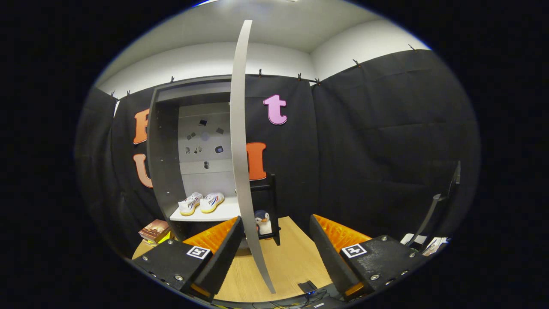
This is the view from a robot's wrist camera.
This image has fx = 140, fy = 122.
Operator: So how far away from us is the spot at (198, 250) in this picture in centimeters? Roughly is fine. Tell me briefly.
Robot: Roughly 6 cm.
Operator: So how far away from us is the pale shelf near (223, 213) in this picture in centimeters? Roughly is fine. Tell me briefly.
Robot: Roughly 50 cm.
Operator: So how far away from us is the grey back panel near (204, 146) in this picture in centimeters? Roughly is fine. Tell me briefly.
Robot: Roughly 68 cm.
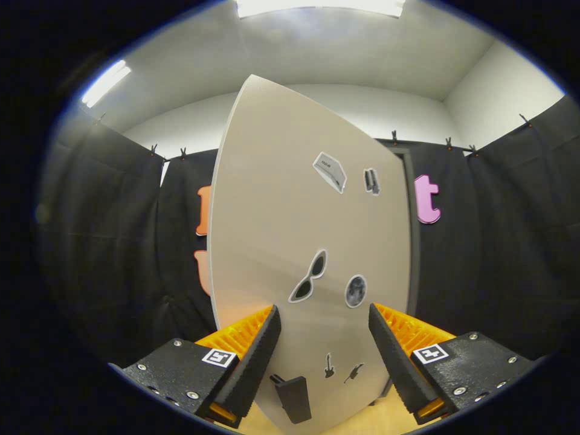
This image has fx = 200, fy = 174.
Operator: So how far away from us is the spot at (225, 96) in this picture in centimeters? Roughly is fine. Tell me briefly.
Robot: Roughly 173 cm.
Operator: So how far away from us is the spot at (420, 127) in this picture in centimeters? Roughly is fine. Tell me briefly.
Robot: Roughly 135 cm.
Operator: So how far away from us is the spot at (429, 139) in this picture in centimeters? Roughly is fine. Tell me briefly.
Robot: Roughly 132 cm.
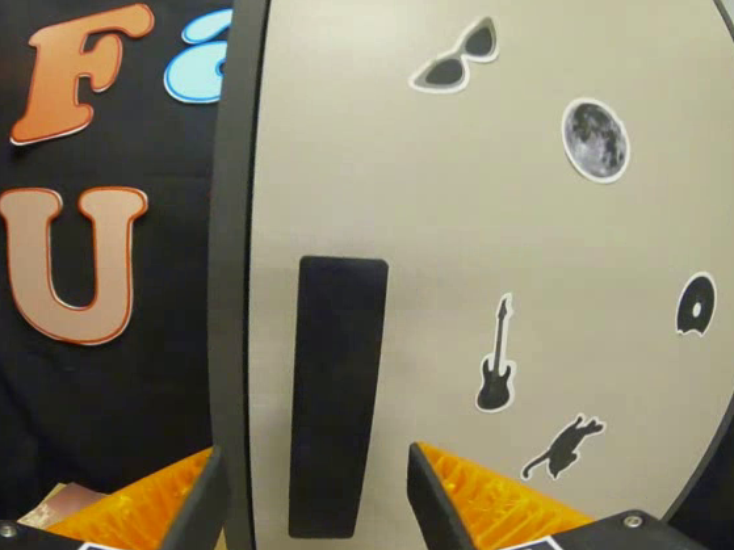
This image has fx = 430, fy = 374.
Operator: So how far away from us is the door near (521, 246) in this picture in centimeters? Roughly is fine. Tell me briefly.
Robot: Roughly 17 cm.
Operator: So how far away from us is the spot at (674, 183) in this picture in centimeters? Roughly is fine. Tell me briefly.
Robot: Roughly 18 cm.
Operator: So how far away from us is the spot at (238, 240) in this picture in centimeters? Roughly is fine. Tell me briefly.
Robot: Roughly 15 cm.
